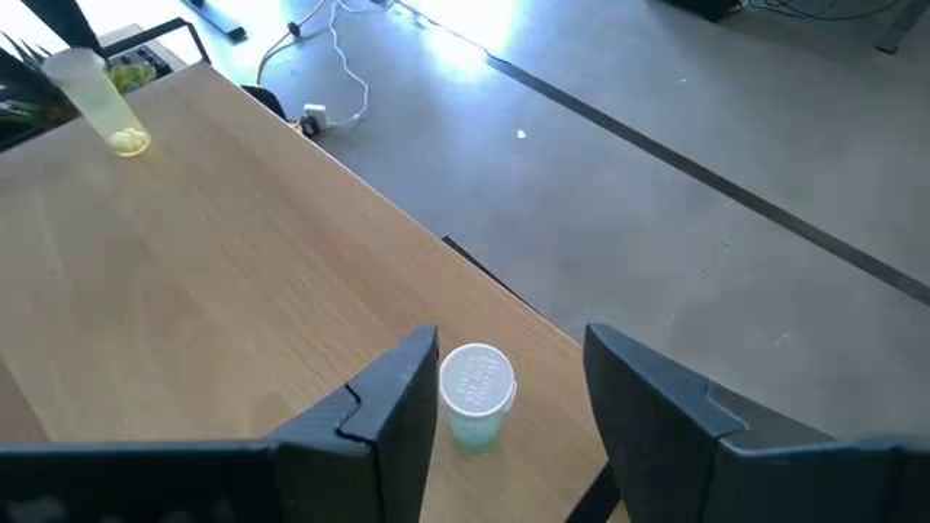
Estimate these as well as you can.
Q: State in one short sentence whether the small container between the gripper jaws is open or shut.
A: The small container is shut with a lid.
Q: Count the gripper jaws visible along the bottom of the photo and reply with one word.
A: Two
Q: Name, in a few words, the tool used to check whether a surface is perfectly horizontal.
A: A spirit level
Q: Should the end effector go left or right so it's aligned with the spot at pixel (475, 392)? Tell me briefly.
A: Left.
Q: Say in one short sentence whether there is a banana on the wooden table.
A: No, there is no banana on the table.
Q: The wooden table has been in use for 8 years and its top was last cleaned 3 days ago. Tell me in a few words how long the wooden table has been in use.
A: 8 years
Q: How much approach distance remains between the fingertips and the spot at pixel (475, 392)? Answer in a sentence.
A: The spot at pixel (475, 392) is 3.6 centimetres ahead.
